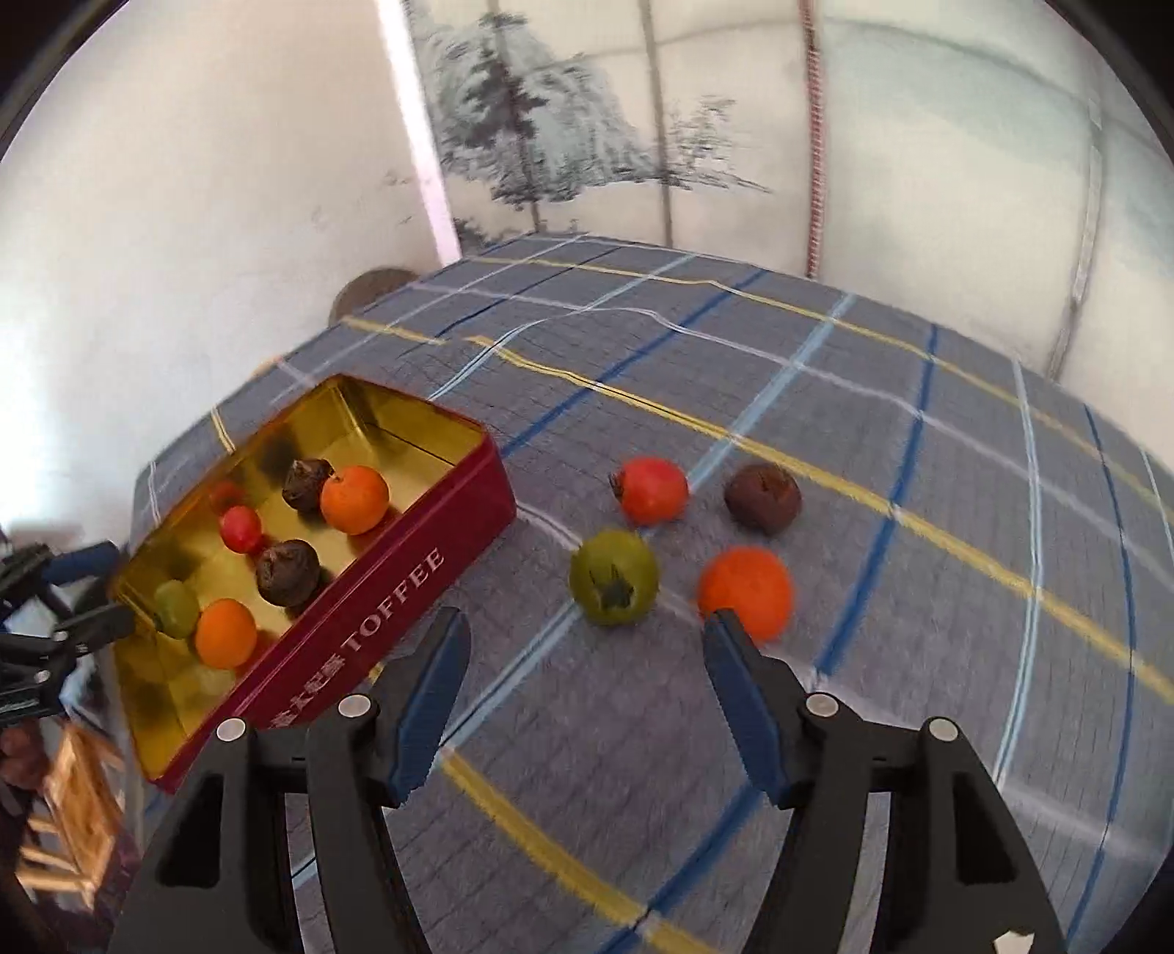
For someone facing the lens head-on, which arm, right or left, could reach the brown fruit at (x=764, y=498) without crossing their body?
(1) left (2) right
1

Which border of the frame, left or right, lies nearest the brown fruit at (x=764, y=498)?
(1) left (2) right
2

